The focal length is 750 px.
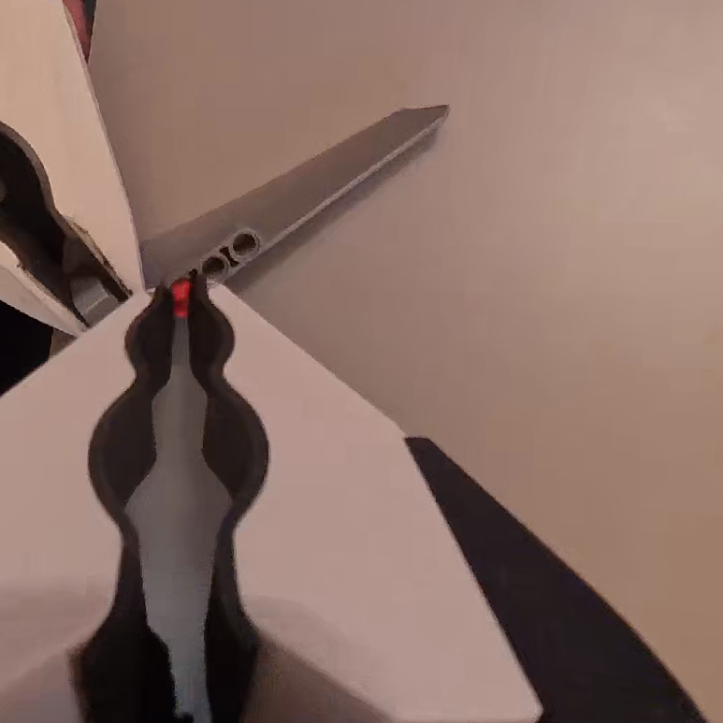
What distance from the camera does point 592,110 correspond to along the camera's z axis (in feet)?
0.555

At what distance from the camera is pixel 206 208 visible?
17.2 cm

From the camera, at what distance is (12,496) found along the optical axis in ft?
0.256

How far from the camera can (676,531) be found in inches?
6.38

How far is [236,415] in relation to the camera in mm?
100

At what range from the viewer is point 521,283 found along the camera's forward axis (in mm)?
167
